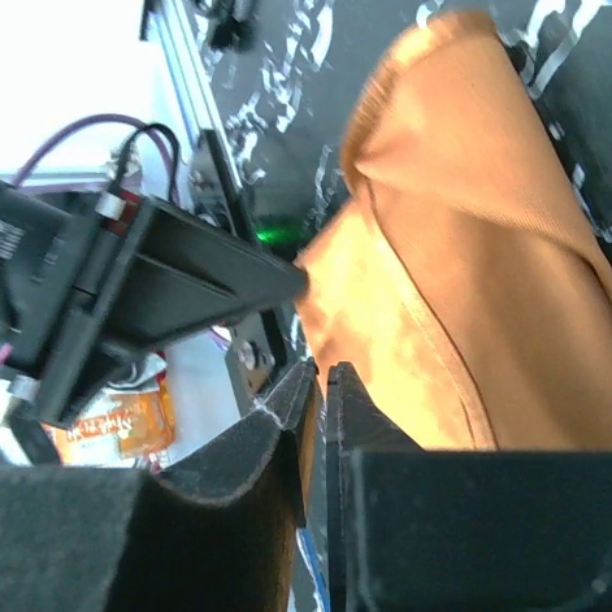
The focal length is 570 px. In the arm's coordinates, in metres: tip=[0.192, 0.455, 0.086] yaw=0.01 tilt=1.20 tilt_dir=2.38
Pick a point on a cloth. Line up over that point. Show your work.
Cloth: at (459, 299)
Spot straight below the gripper: (475, 348)
Gap right in the image ≈ -0.006 m
Gap up in the image ≈ 0.015 m
Image right, in the arm's axes = (cos(yaw), sin(yaw)) = (cos(0.01), sin(0.01)) = (1.000, 0.010)
Image up, in the arm's axes = (-sin(yaw), cos(yaw)) = (-0.010, 1.000)
Move = gap right * image right + gap up * image up = -0.006 * (1.000, 0.010) + 0.015 * (-0.010, 1.000) = (-0.006, 0.015) m
Target = tip + move = (0.192, 0.455) + (-0.006, 0.015) = (0.186, 0.470) m
Distance to move = sqrt((-0.006)^2 + 0.015^2) = 0.016 m
Lined up already (within 0.02 m)? 0.016 < 0.02, so yes
